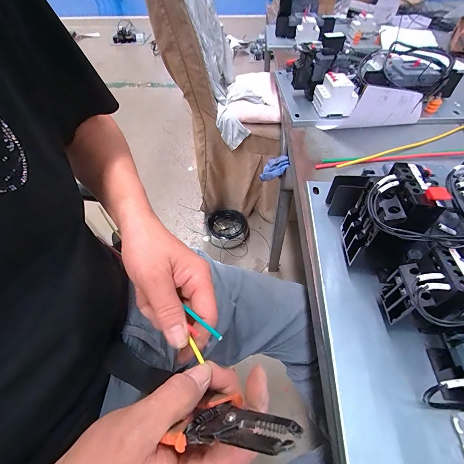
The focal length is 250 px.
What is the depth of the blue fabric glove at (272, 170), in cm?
67.0
